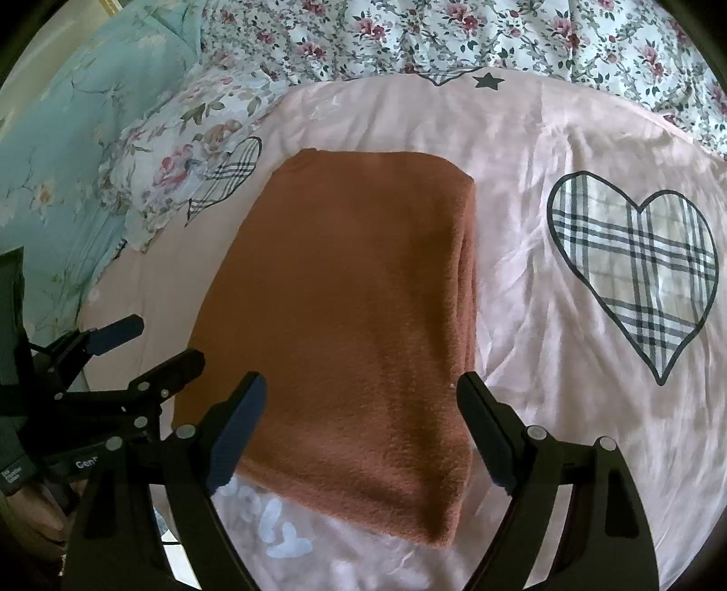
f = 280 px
Of the pair the surface at 396,179 and the surface at 234,100, the one farther out is the surface at 234,100.
Between the surface at 476,160 and the surface at 289,168, the one that lies farther from the camera is the surface at 289,168.
Measured from the camera, the farther of the surface at 522,120 and the surface at 310,331 is the surface at 522,120.
The scene depth at the surface at 164,423 is 22.7 centimetres.
distance from the surface at 164,423 to the surface at 234,100 is roughly 55.7 centimetres
The distance from the surface at 522,120 to the surface at 289,168 is 27.5 centimetres.
